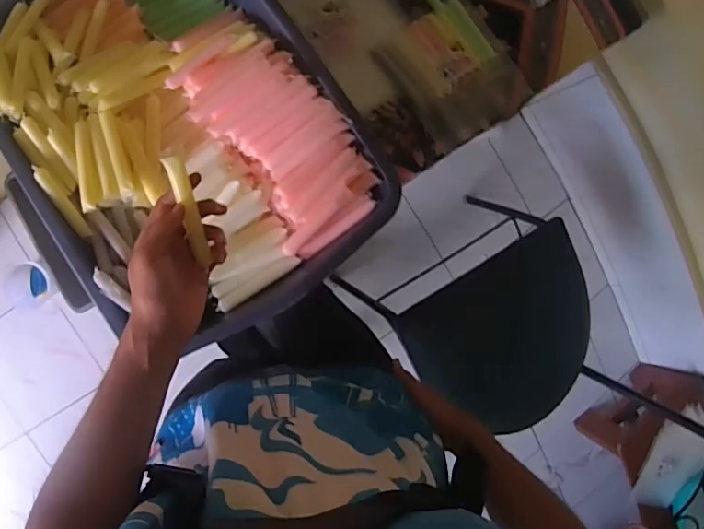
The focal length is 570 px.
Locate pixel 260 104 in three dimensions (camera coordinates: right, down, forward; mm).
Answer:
(-98, -176, 602)

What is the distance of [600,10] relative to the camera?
0.88 meters

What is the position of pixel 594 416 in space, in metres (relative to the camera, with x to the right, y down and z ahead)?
(0.771, 0.459, 1.601)

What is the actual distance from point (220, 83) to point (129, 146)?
0.13 metres

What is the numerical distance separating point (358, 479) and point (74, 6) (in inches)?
24.42

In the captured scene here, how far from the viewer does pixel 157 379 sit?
0.45m

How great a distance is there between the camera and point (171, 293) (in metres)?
0.45

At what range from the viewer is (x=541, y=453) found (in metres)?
1.67

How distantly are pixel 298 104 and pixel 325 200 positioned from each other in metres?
0.11

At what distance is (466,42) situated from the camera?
0.79m

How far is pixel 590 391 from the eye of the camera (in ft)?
5.54

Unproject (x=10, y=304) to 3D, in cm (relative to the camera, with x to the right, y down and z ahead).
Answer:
(-86.4, 10.6, 125.6)

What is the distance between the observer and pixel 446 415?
64.4cm

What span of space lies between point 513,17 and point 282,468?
2.486 feet

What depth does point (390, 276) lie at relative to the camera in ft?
4.65

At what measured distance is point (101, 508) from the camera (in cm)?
40.3

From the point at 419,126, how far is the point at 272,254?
30.6 centimetres
